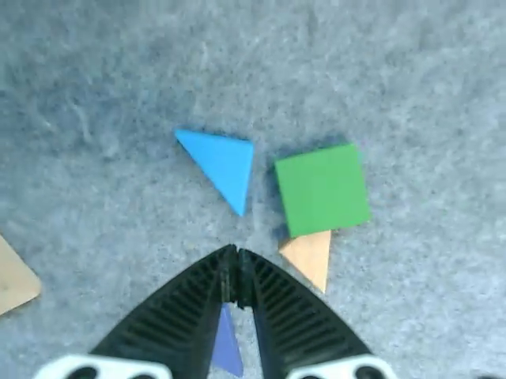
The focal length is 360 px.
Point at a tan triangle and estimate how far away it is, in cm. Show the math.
Pixel: (306, 252)
Endpoints: (286, 258), (327, 261)
Apparent size = √((327 - 286)² + (261 - 258)²) = 41 px
Real size ≈ 2.0 cm
Distance = focal length × real size / apparent size = 360 × 2.0 / 41 = 17.6 cm
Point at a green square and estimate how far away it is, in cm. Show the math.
Pixel: (322, 185)
Endpoints: (282, 199), (364, 181)
Apparent size = √((364 - 282)² + (199 - 181)²) = 84 px
Real size ≈ 3.6 cm
Distance = focal length × real size / apparent size = 360 × 3.6 / 84 = 15.4 cm
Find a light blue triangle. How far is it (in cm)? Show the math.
Pixel: (224, 158)
Endpoints: (206, 175), (248, 141)
Apparent size = √((248 - 206)² + (175 - 141)²) = 54 px
Real size ≈ 2.4 cm
Distance = focal length × real size / apparent size = 360 × 2.4 / 54 = 16.0 cm
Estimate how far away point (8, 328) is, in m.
0.197
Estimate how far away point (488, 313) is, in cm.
19.0
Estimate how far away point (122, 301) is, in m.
0.190
